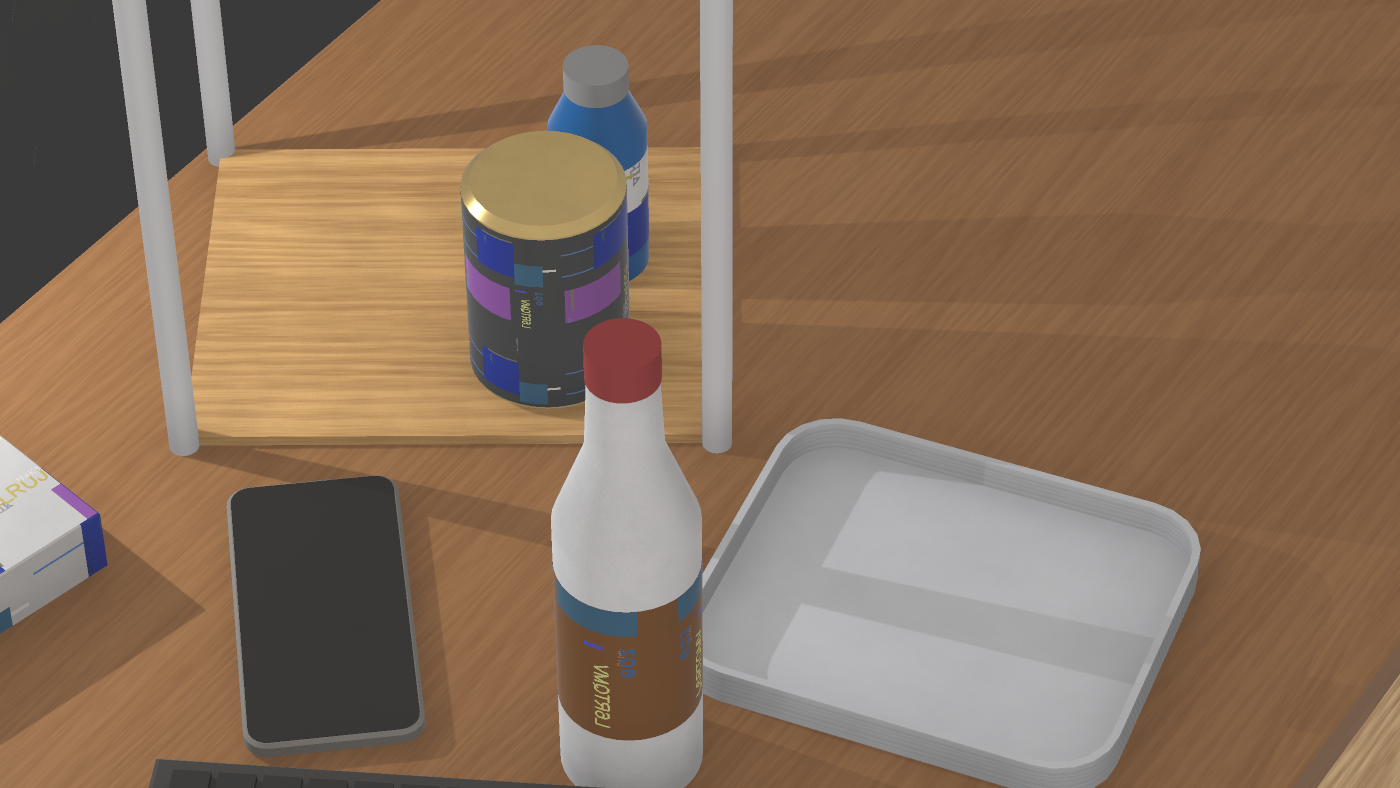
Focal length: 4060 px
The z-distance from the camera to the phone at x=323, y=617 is 1.8 m.
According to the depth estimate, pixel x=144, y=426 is 1.9 m from the camera.
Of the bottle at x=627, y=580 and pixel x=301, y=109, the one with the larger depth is pixel x=301, y=109.
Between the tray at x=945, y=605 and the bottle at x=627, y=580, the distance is 0.2 m.
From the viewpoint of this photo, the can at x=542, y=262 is 1.8 m away.
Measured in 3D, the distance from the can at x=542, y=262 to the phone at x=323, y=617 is 0.2 m.
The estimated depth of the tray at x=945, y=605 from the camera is 1.8 m.
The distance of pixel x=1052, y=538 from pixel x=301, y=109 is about 0.5 m.
